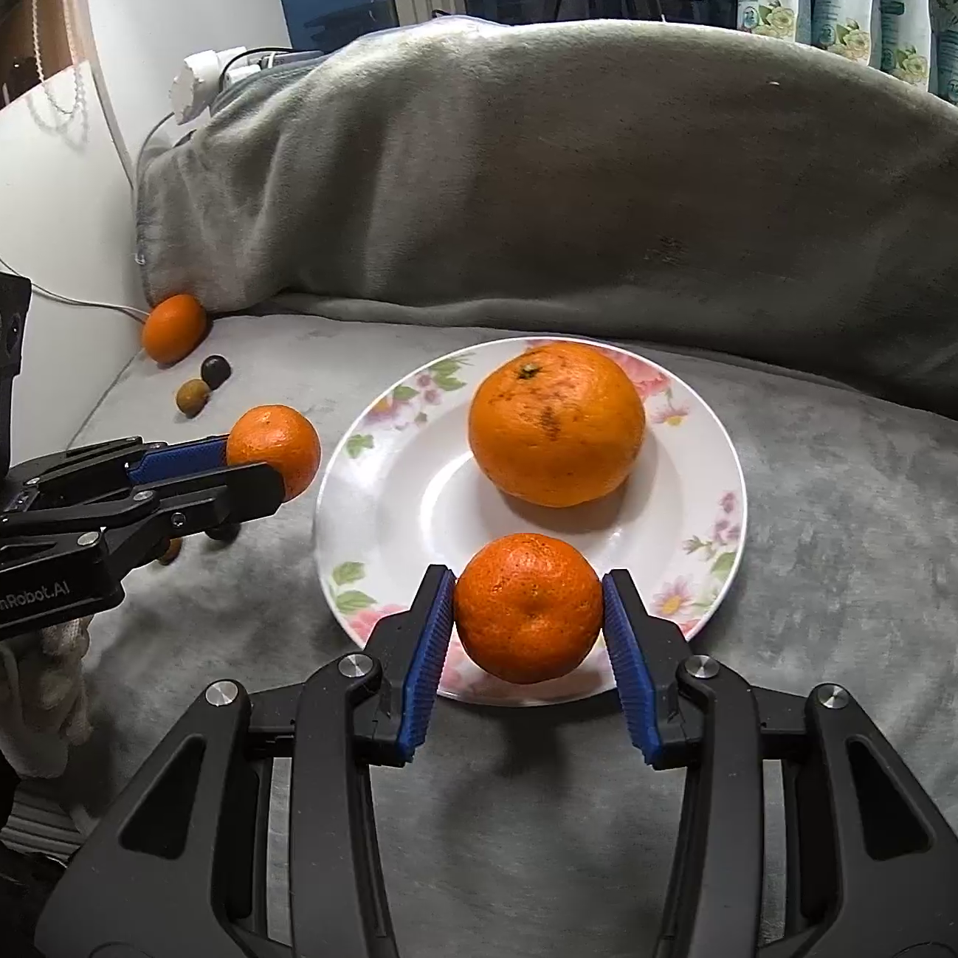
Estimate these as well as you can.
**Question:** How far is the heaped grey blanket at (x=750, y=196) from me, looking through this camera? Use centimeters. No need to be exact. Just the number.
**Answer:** 18

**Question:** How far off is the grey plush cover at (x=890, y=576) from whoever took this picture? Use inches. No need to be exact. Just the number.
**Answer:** 6

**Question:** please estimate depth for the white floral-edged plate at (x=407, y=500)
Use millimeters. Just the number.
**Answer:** 207

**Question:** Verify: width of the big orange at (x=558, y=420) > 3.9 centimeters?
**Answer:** Yes

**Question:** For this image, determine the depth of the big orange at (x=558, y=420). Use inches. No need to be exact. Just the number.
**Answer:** 6

